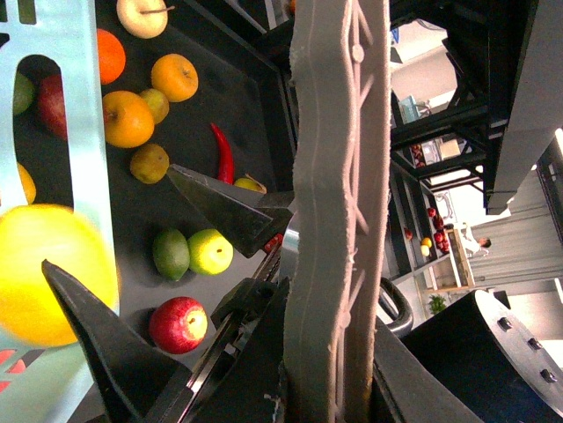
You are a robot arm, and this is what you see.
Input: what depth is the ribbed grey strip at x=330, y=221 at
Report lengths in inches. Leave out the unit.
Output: 2.5
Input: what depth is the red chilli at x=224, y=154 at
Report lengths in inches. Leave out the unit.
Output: 29.5
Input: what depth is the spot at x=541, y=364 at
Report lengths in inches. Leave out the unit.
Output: 5.9
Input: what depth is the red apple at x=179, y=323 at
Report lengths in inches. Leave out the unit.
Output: 19.2
